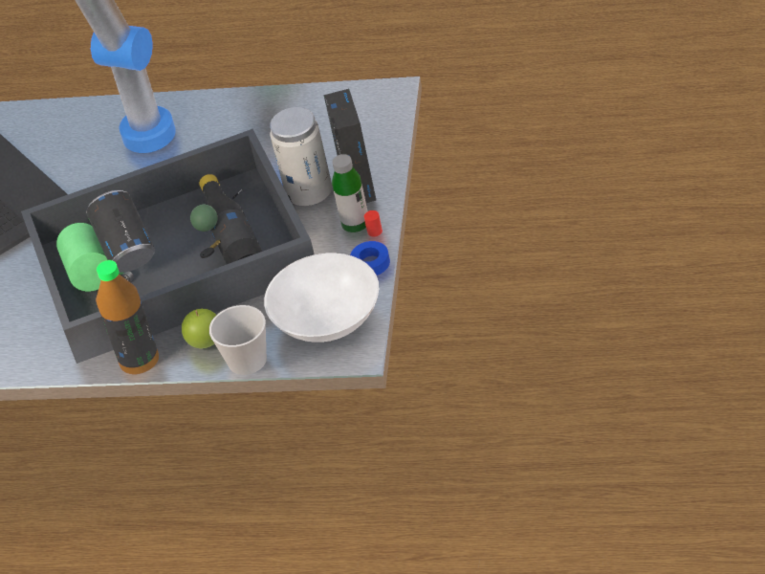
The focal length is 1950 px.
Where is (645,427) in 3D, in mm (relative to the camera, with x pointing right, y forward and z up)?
(478, 3545, -254)

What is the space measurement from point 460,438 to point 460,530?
0.695 ft

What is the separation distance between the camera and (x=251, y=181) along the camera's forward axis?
3.233 metres

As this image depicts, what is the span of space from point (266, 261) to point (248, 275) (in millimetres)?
36

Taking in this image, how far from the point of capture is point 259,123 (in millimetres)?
3340

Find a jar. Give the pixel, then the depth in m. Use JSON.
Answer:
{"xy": [300, 156], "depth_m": 3.091}

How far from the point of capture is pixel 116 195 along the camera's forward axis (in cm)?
304.0

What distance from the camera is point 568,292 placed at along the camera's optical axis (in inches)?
150.16

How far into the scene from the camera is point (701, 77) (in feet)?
13.803

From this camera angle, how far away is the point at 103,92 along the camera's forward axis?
14.730ft

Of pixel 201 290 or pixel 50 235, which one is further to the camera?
pixel 50 235

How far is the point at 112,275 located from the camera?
2.840 m

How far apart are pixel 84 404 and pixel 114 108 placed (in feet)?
2.179

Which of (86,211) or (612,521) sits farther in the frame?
(612,521)

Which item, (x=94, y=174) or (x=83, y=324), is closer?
(x=83, y=324)

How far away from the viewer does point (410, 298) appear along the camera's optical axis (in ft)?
12.693

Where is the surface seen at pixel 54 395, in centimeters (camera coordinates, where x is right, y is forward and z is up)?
(-50.1, 298.6, -16.6)

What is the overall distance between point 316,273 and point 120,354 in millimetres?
328
